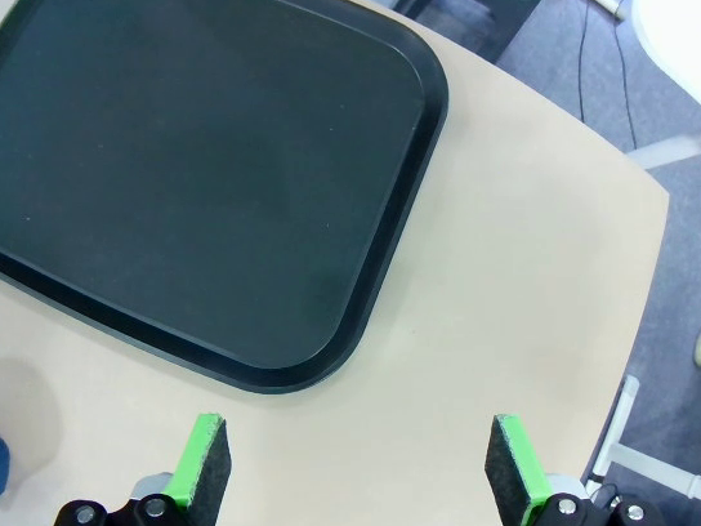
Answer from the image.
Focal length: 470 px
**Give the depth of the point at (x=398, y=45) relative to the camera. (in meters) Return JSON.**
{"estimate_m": 0.316}

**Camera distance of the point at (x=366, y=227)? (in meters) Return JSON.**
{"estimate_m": 0.306}

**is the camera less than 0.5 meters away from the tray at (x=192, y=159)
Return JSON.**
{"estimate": true}

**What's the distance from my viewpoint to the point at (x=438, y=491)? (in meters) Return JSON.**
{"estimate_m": 0.309}

